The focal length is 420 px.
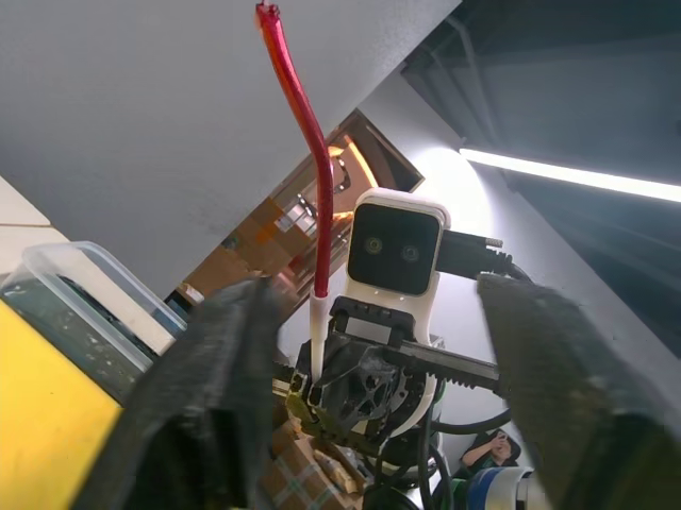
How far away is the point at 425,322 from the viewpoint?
0.191 meters

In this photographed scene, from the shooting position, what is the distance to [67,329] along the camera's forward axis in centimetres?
38.5

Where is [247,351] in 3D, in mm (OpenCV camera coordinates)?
(-15, 16, 70)

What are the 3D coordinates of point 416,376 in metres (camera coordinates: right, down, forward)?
(0.033, 0.052, 0.177)

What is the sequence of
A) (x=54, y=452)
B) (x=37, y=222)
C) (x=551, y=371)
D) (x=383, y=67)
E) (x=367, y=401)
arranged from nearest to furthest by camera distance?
(x=551, y=371) < (x=367, y=401) < (x=54, y=452) < (x=37, y=222) < (x=383, y=67)

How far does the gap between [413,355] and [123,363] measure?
0.337 metres

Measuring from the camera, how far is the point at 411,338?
17.8cm

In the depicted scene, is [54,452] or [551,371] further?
[54,452]

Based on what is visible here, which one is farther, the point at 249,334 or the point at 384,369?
the point at 384,369

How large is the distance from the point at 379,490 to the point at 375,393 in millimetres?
98

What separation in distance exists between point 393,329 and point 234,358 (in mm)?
117

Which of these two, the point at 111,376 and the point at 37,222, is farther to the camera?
the point at 37,222

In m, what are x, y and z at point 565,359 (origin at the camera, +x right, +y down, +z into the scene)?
(0.036, 0.017, 0.066)

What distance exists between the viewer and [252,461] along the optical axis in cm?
6.7

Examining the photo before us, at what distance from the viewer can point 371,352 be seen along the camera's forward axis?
165 millimetres

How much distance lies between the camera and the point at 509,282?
9.2 cm

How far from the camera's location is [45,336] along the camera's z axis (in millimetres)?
357

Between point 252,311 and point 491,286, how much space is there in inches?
2.13

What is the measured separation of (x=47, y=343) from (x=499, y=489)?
1.239ft

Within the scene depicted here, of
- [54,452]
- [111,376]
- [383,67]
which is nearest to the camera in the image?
[54,452]

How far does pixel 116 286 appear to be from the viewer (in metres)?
0.498

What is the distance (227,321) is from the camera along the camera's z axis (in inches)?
2.86

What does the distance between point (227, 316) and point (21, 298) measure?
396 millimetres
